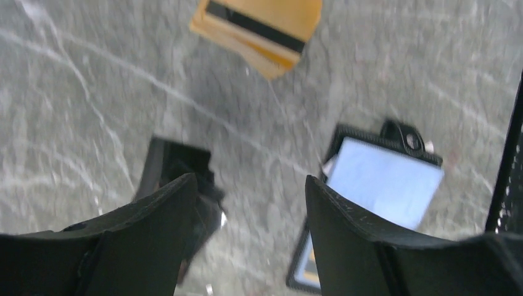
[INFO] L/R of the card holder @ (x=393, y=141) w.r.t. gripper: Right.
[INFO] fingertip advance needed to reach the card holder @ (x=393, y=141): 77 millimetres.
